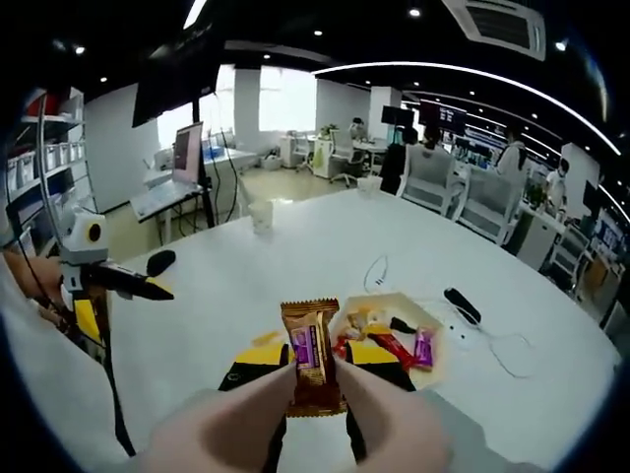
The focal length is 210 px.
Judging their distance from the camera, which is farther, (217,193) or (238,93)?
(238,93)

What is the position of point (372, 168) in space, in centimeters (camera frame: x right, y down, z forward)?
(106.6, -147.6, 372.9)

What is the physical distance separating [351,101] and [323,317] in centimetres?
664.5

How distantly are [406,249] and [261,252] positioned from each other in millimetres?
405

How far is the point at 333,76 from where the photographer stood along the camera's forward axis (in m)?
4.306

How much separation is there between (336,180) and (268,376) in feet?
12.983

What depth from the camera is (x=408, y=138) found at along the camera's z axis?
192.5 cm

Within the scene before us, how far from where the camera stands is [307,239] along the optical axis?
58.9cm

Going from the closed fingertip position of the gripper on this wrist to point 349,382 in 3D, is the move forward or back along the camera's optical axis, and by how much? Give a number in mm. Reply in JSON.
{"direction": "back", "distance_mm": 52}

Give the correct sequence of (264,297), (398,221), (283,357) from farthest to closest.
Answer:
1. (398,221)
2. (264,297)
3. (283,357)

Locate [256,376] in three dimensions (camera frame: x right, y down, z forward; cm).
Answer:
(-2.4, 5.3, 6.9)

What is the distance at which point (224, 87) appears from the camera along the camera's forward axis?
314.6 cm

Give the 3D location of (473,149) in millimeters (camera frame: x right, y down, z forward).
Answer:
(4736, -2883, 4478)

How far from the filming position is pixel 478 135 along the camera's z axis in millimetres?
4201

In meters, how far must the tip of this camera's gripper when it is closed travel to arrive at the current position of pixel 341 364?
0.038

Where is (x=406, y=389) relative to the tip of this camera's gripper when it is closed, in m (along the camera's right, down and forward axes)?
(0.020, -0.003, -0.071)

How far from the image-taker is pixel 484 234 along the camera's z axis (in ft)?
4.113

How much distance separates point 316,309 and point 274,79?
5367mm

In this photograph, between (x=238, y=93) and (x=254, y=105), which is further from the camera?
(x=254, y=105)

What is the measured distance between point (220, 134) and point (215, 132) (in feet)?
0.407

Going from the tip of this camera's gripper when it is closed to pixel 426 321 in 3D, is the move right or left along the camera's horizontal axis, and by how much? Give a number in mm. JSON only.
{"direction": "right", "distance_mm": 192}

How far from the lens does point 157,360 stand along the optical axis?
0.785 ft

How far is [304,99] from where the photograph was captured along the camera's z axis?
14.308ft

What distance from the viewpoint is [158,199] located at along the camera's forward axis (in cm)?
58.4

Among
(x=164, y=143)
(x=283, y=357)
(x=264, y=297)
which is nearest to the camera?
(x=283, y=357)

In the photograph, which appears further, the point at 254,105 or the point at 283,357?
the point at 254,105

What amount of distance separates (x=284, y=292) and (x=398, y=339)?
0.239 meters
